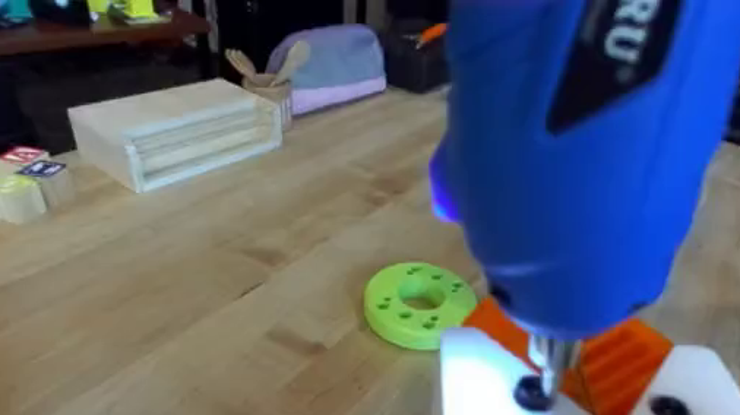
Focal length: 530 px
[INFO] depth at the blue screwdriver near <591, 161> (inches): 4
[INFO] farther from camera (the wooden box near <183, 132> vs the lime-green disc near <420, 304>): wooden box
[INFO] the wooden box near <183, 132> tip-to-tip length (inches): 9
